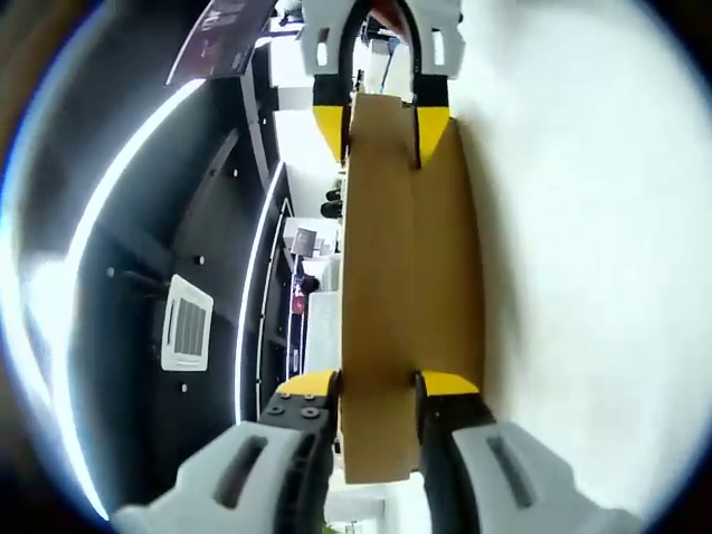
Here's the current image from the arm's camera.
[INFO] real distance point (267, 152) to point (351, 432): 200.7 inches
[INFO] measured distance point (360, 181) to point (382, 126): 2.2 inches
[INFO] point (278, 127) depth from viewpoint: 158.6 inches
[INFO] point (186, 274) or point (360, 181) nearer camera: Point (360, 181)
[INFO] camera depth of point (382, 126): 6.2 inches
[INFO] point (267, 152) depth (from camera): 165.0 inches
